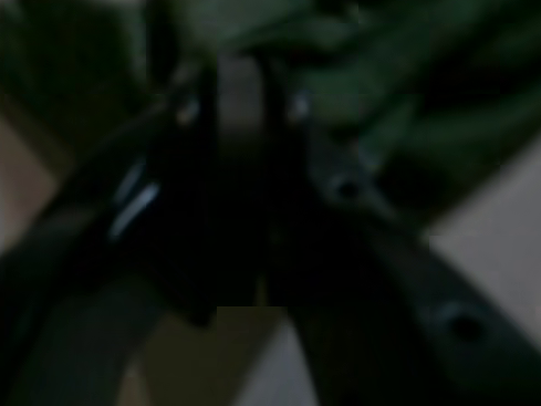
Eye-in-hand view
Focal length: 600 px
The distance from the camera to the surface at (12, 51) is 179 millimeters.
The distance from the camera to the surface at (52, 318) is 66 millimeters.
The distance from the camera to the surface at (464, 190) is 199 millimeters.
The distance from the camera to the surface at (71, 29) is 179 millimeters.
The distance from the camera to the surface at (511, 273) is 207 millimeters.
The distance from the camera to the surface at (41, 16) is 179 millimeters.
